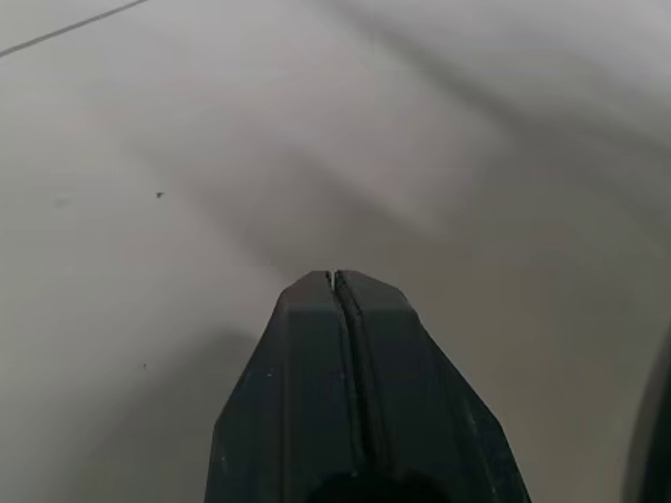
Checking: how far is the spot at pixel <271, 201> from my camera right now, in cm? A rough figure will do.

13

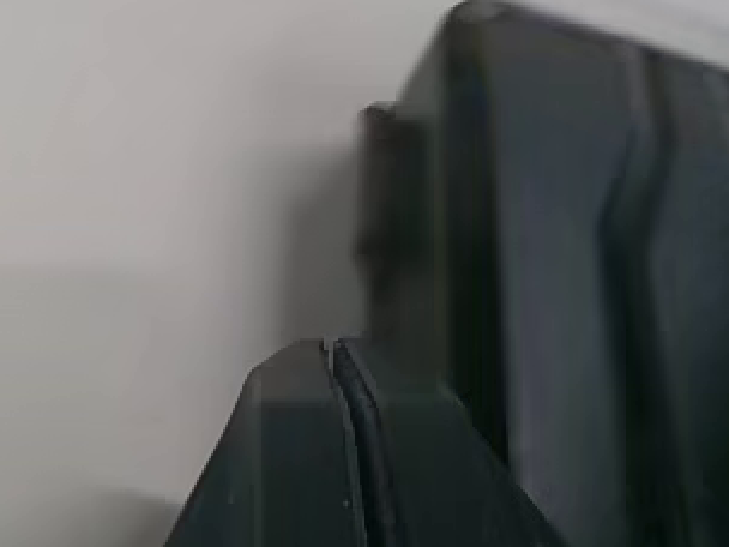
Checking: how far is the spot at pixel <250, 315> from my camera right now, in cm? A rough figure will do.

13

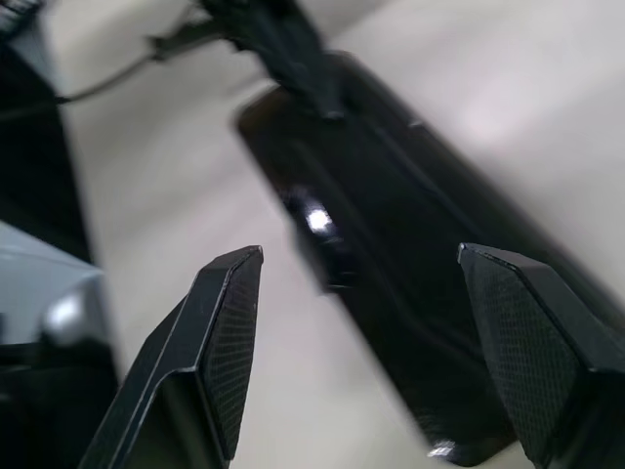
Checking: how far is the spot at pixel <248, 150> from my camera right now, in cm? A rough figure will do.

22

